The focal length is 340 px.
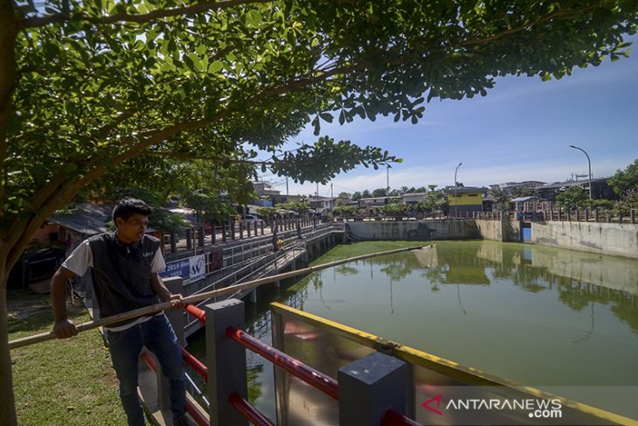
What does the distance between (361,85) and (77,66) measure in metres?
1.75

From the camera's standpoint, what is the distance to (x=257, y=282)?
2.58 meters

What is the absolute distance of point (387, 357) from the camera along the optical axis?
3.70ft

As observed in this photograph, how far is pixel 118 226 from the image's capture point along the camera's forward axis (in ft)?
6.81

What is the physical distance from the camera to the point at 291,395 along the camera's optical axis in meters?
2.06

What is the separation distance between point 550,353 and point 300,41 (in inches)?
357

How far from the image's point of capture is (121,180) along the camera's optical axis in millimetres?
3107

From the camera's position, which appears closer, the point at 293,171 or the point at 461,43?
the point at 461,43

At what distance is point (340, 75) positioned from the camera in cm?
277

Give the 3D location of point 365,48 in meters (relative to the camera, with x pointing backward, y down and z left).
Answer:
(-2.29, -1.12, -0.32)

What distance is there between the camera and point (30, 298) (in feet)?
26.7

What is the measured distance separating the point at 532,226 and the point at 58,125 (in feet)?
98.2

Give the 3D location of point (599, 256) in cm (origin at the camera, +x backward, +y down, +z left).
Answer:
(-1973, 255, -1642)

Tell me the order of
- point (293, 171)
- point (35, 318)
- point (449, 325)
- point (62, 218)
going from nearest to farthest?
point (293, 171), point (35, 318), point (62, 218), point (449, 325)

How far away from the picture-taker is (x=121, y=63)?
6.62 feet

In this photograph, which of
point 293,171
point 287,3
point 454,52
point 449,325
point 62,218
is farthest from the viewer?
point 449,325

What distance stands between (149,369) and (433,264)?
11.6 feet

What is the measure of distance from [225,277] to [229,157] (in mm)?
6075

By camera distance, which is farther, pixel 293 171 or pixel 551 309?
pixel 551 309

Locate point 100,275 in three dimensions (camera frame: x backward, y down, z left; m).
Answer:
(-2.01, 0.37, 1.30)

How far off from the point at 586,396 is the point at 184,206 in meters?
13.7

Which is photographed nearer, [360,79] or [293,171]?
[360,79]

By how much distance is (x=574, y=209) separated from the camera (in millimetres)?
23594
